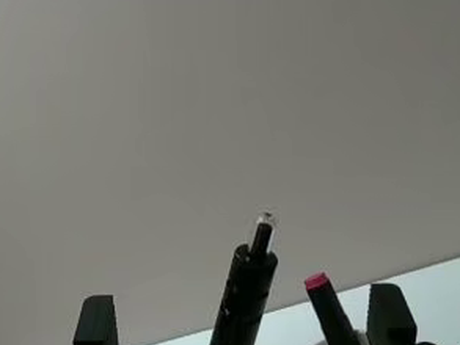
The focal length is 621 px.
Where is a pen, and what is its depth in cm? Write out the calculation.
Pixel: (234, 344)
Edges: (214, 327), (255, 338)
Size in pixels = sqrt((255 - 214)**2 + (338 - 327)**2) = 42 px
Physical size ~ 1.2 cm
Depth = focal length * physical size / size in pixels = 621 * 1.2 / 42 = 17.7 cm
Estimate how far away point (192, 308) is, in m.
0.727
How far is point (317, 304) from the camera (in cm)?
36.9
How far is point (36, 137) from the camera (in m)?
0.657
